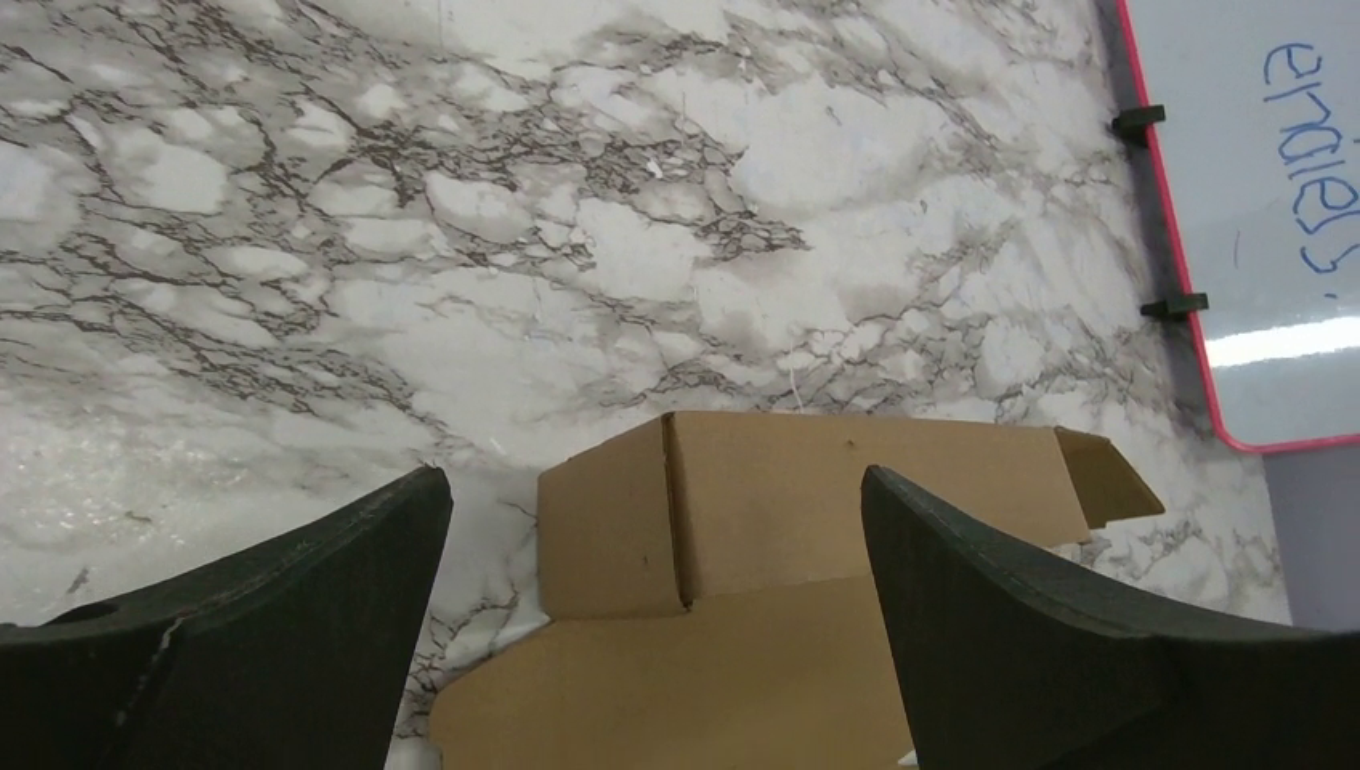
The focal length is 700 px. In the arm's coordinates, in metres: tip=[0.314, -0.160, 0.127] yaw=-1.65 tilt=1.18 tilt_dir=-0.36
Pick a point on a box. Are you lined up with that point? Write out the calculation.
Box: pixel (706, 661)
Going straight down, the gripper lands at: (483, 507)
Offset right in the picture ≈ 0.094 m
Offset up in the picture ≈ -0.059 m
Picture right, in the arm's axes = (cos(yaw), sin(yaw)) = (cos(-1.65), sin(-1.65)) = (-0.079, -0.997)
Picture up, in the arm's axes = (-sin(yaw), cos(yaw)) = (0.997, -0.079)
Move = offset right · picture right + offset up · picture up = 0.094 · (-0.079, -0.997) + (-0.059) · (0.997, -0.079) = (-0.066, -0.089) m
Goal = tip + move = (0.314, -0.160) + (-0.066, -0.089) = (0.248, -0.249) m
Distance to move = √((-0.066)² + (-0.089)²) = 0.111 m
Lined up (within 0.02 m)? 0.111 ≥ 0.02, so no
